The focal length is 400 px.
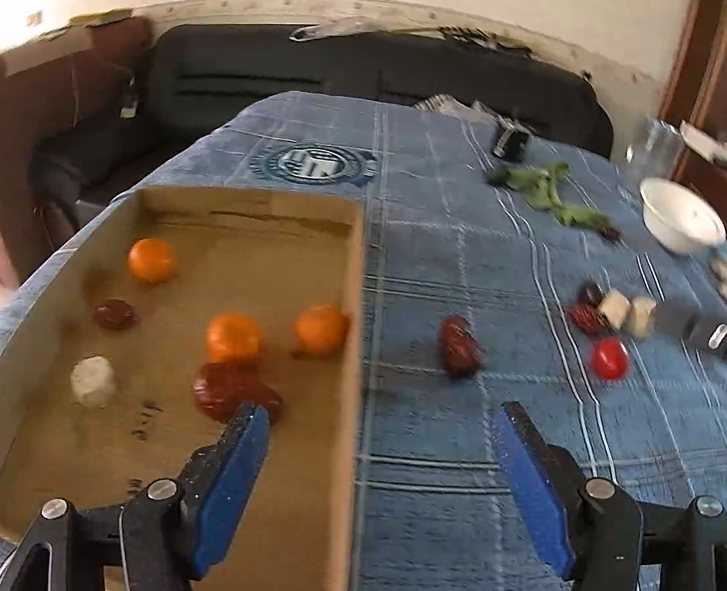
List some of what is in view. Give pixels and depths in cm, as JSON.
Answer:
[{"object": "fruit-strewn tablecloth", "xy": [449, 516], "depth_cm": 17.9}]

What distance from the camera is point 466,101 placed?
4.125ft

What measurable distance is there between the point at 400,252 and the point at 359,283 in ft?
0.35

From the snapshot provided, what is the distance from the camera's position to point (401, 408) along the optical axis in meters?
0.23

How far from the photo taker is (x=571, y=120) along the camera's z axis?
48.13 inches

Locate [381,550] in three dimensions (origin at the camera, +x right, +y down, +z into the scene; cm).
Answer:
(0.7, 12.0, 16.3)

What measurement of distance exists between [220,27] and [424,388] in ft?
5.49

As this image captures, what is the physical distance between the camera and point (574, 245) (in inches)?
15.39

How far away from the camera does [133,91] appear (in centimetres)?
130.2

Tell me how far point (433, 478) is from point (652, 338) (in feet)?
0.86

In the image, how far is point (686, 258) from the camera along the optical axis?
1.417 ft

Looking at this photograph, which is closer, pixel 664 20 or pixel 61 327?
pixel 61 327

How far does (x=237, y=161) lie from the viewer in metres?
0.45

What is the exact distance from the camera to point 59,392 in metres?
0.19

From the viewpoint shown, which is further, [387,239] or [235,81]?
[235,81]

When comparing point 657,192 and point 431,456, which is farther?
point 657,192

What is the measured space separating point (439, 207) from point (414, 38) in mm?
1169

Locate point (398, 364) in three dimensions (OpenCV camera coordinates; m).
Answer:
(0.022, 0.044, 0.255)
